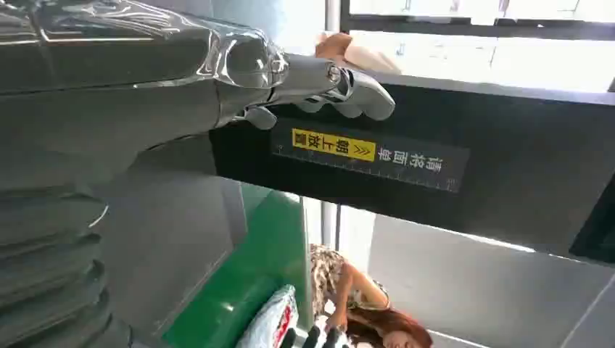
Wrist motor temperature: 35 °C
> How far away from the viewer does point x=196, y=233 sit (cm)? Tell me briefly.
Point x=196, y=233 lies at roughly 42 cm from the camera.
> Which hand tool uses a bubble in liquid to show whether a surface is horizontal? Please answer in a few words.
A spirit level
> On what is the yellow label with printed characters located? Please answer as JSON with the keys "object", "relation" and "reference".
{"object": "yellow label", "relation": "on", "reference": "black beam"}
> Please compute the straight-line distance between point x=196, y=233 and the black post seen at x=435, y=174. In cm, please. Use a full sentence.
The 3D distance between point x=196, y=233 and the black post seen at x=435, y=174 comes to 31 cm.
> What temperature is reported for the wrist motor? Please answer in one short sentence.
The wrist motor temperature is 35 °C.
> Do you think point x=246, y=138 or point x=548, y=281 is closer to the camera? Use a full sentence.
Weighing point x=246, y=138 against point x=548, y=281 for camera distance, the nearer is point x=246, y=138.
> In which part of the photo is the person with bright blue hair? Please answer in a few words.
Bottom centre, but the hair is reddish.
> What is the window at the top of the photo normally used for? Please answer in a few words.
Letting in daylight
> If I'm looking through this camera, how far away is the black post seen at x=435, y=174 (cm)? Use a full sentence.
The camera's distance to the black post seen at x=435, y=174 comes out to 30 cm.
